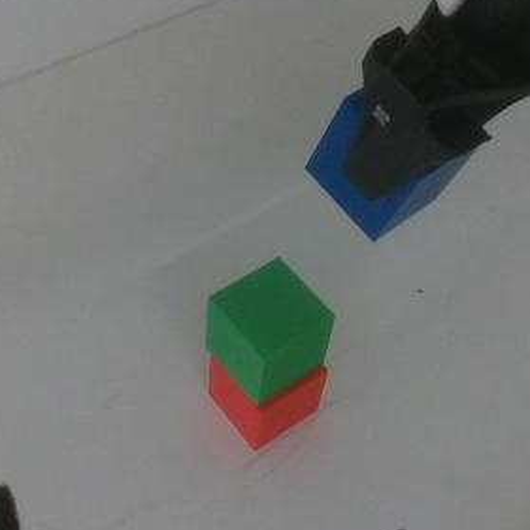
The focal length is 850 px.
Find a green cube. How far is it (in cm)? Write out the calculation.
Pixel: (268, 315)
Opposite edges: (230, 284), (306, 373)
Apparent span = sqrt((306 - 230)^2 + (373 - 284)^2) = 117 px
Physical span: about 6.8 cm
Distance = focal length * physical span / apparent span = 850 * 6.8 / 117 = 49.4 cm
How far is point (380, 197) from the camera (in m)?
0.35
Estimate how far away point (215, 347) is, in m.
0.49
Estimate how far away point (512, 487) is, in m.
0.52
